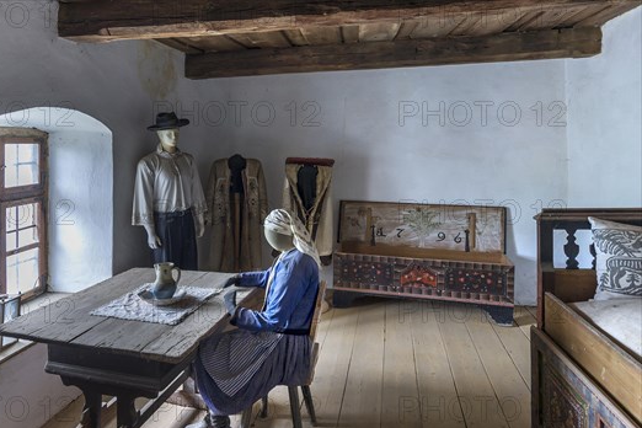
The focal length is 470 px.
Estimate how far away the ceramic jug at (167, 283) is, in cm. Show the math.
Endpoints: (165, 261), (165, 299)
Actual span ≈ 17.8 cm
Apparent span = 299 - 261 = 38 px
Distance from the camera = focal length · actual span / apparent span = 470 · 17.8 / 38 = 220.2 cm
